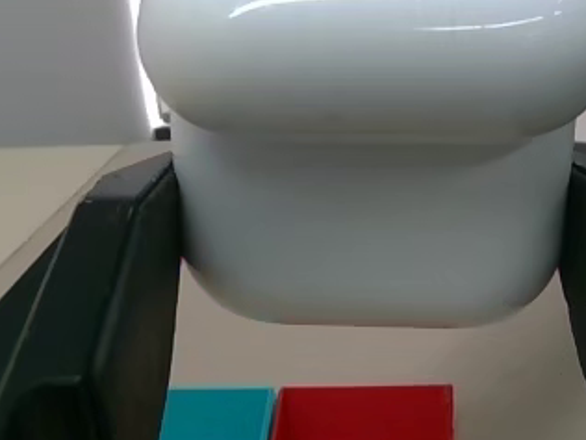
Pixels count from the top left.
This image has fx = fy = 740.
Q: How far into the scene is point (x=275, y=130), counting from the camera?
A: roughly 0.081 m
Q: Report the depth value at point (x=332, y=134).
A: roughly 0.081 m
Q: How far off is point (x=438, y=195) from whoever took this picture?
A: roughly 0.087 m
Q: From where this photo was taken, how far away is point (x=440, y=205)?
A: roughly 0.088 m
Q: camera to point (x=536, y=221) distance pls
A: roughly 0.088 m
